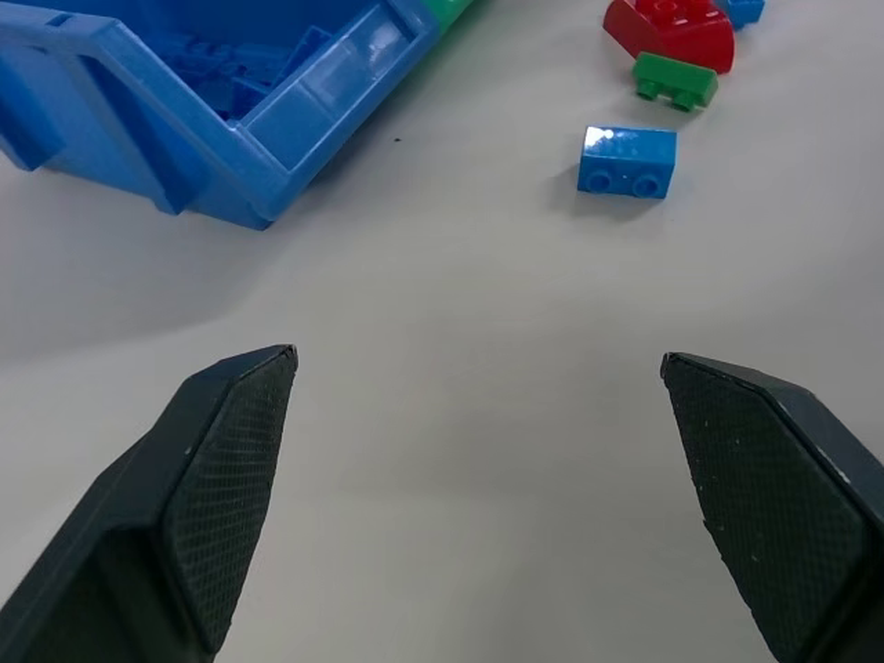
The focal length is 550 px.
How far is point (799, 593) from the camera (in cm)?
6.4
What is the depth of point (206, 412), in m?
0.07
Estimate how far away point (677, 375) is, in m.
0.10
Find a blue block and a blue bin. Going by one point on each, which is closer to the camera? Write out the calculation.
Blue block: pixel (627, 162), depth ≈ 18.8 cm
Blue bin: pixel (173, 97), depth ≈ 16.5 cm
Comparison: 16.5 < 18.8
Closer: blue bin
